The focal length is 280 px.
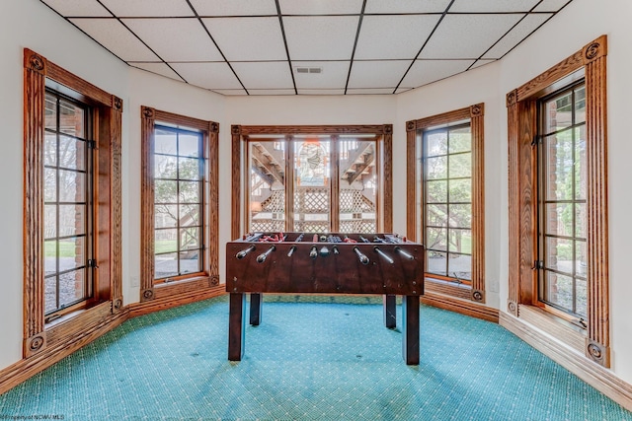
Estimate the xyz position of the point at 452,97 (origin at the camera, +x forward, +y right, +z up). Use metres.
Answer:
(2.99, 1.47, 1.22)

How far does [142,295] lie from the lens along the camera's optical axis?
2.86 metres

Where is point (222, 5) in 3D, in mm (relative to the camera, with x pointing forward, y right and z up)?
(1899, -635, 1398)

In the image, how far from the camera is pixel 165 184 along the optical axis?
309 cm

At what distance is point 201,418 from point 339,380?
819 mm

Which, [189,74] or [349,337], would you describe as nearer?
[349,337]

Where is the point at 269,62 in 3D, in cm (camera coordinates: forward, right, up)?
(267, -45, 142)

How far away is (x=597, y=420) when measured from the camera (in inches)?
57.1

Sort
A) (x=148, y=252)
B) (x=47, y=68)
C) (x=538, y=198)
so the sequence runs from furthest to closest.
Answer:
(x=148, y=252), (x=538, y=198), (x=47, y=68)

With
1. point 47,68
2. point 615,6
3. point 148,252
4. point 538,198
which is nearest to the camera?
point 615,6

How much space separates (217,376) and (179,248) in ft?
5.82

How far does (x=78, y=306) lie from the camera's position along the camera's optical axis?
2.36 m

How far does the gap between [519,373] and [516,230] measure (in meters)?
1.16

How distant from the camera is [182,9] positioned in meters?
1.94

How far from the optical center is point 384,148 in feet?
11.4

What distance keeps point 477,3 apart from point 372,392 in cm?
262

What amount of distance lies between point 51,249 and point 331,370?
229cm

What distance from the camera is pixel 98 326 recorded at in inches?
93.7

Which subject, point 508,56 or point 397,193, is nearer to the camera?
point 508,56

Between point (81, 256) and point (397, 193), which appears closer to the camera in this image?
point (81, 256)

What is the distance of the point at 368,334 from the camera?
7.95 ft

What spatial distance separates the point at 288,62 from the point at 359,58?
0.67m

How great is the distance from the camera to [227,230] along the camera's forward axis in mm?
3463
